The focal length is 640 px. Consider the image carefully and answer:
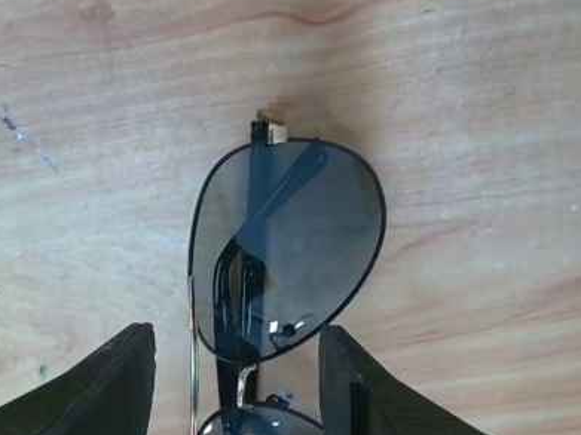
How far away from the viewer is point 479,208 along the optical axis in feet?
0.60

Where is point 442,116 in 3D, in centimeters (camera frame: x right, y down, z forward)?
(4.0, -2.7, 17.5)

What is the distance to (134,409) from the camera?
0.12 meters

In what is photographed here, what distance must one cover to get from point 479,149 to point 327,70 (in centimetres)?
4.6

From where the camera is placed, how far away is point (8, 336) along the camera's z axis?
20.5 centimetres

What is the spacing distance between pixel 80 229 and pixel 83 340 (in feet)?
0.13

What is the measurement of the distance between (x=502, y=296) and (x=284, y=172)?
3.08 inches

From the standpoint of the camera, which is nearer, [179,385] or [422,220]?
[422,220]

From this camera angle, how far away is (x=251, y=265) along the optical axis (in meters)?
0.16

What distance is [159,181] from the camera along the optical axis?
0.18 meters

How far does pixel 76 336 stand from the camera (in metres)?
0.20

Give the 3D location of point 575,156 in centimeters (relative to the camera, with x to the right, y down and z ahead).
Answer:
(7.6, -1.6, 17.6)

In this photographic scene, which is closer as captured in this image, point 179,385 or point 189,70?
point 189,70

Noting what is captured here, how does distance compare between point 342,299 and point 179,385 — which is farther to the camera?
point 179,385

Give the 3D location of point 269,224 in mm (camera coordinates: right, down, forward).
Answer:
(-5, 2, 160)

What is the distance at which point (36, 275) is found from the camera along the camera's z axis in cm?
19.7

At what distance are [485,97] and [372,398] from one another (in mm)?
104

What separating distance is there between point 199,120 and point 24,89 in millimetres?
51

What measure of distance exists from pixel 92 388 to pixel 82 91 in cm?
10.5

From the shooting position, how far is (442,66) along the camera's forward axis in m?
0.17

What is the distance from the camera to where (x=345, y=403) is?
98mm
